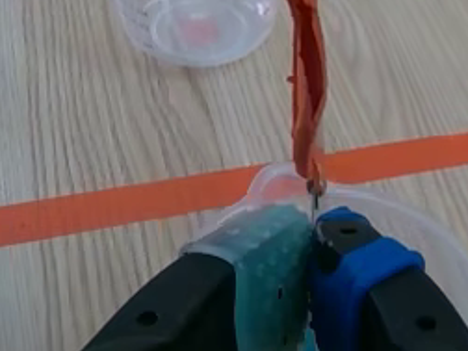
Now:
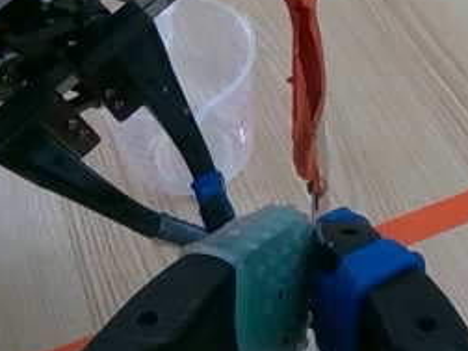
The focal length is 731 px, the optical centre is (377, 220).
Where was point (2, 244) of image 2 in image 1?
out of view
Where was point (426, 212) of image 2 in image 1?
out of view
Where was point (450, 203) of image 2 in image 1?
out of view
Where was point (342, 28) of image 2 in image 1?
out of view
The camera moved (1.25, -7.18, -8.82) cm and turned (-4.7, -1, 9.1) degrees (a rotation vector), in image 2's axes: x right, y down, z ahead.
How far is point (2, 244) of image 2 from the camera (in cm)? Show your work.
Same point in image 1: out of view, so can't triangulate
Depth: about 41.6 cm
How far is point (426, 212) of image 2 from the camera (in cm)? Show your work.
Same point in image 1: out of view, so can't triangulate
Depth: about 43.6 cm
